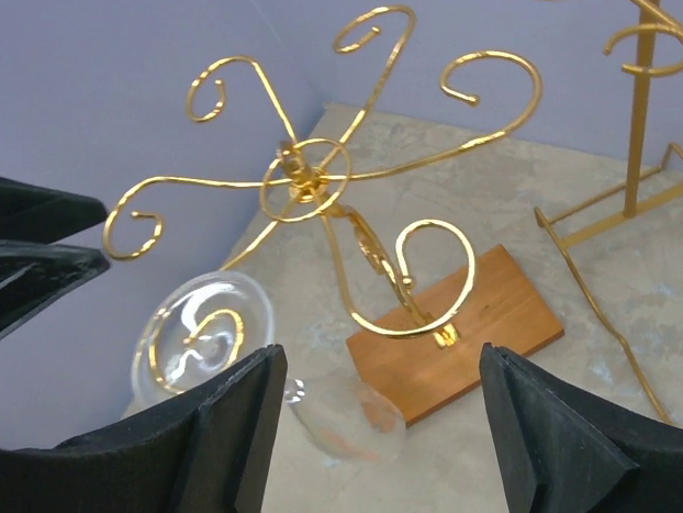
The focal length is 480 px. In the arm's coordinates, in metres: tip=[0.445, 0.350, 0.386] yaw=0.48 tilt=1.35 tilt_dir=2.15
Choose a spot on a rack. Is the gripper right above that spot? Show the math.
Rack: at (305, 178)
Where the gripper would land: (543, 503)
Offset right in the image ≈ -0.059 m
Offset up in the image ≈ 0.129 m
Image right, in the arm's axes = (cos(yaw), sin(yaw)) = (cos(0.48), sin(0.48)) = (0.887, 0.462)
Image up, in the arm's axes = (-sin(yaw), cos(yaw)) = (-0.462, 0.887)
Move = offset right × image right + offset up × image up = -0.059 × (0.887, 0.462) + 0.129 × (-0.462, 0.887) = (-0.112, 0.087) m
Target = tip + move = (0.445, 0.350) + (-0.112, 0.087) = (0.333, 0.437) m
Distance to move = √((-0.112)² + 0.087²) = 0.142 m
Lined up (within 0.02 m)? 0.142 ≥ 0.02, so no
